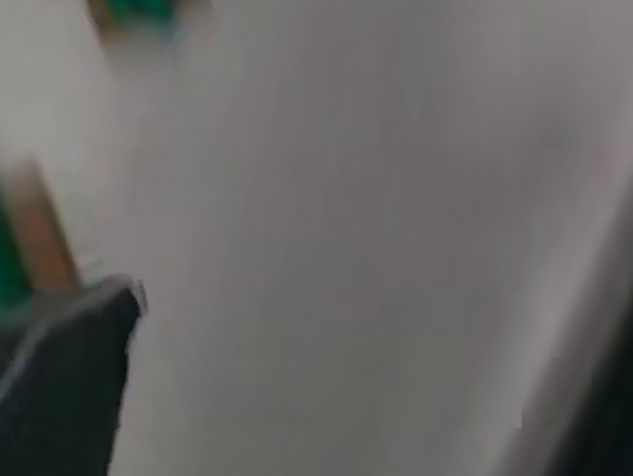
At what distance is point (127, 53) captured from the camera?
190mm

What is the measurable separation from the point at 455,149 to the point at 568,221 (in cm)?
2.8

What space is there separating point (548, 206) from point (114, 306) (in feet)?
0.353

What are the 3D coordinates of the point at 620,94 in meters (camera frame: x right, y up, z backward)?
(0.063, 0.030, -0.174)

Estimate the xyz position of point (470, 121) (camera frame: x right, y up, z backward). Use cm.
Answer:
(3.2, 2.5, -17.9)

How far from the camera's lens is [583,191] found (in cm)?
17.5

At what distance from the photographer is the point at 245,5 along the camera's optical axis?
18.7 centimetres

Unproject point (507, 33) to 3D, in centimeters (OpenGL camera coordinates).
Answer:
(4.0, 4.3, -17.9)

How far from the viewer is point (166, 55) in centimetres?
18.9

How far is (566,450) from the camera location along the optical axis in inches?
6.61

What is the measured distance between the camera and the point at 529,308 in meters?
0.177

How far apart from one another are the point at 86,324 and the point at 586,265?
0.388 ft

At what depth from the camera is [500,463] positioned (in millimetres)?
176

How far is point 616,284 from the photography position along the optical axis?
173 millimetres

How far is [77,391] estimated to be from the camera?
0.270 feet
